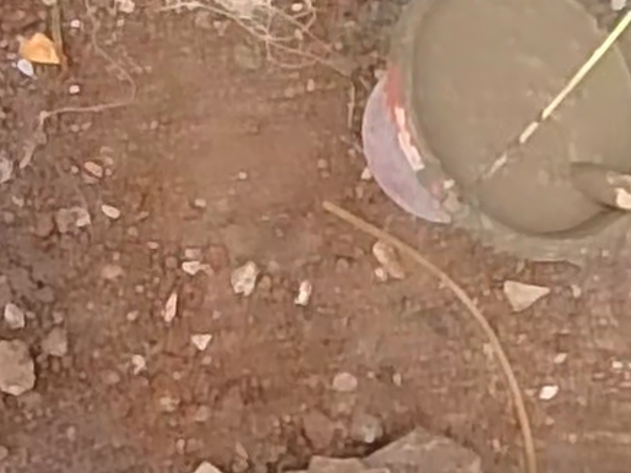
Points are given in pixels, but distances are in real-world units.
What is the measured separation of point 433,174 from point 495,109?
0.121 meters

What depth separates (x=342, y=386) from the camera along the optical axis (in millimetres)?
1020

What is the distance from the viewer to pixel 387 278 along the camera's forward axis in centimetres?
110.9

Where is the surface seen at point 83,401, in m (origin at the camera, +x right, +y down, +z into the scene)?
(-0.206, 0.147, 0.854)

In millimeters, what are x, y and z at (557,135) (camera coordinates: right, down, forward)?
(236, -102, 1012)

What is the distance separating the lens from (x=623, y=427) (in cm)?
125.6

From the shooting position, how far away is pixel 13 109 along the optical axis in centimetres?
96.5

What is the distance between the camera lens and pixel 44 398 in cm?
82.9

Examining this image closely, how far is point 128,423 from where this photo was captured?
875mm

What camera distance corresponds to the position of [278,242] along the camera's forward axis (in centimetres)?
102.4

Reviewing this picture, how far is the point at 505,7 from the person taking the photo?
0.997m

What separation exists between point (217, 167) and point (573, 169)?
14.10 inches

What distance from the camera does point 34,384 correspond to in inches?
32.11

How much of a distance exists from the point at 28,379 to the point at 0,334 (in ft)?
0.146

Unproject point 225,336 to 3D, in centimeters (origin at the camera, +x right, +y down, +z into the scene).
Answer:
(-8.9, 9.6, 94.6)
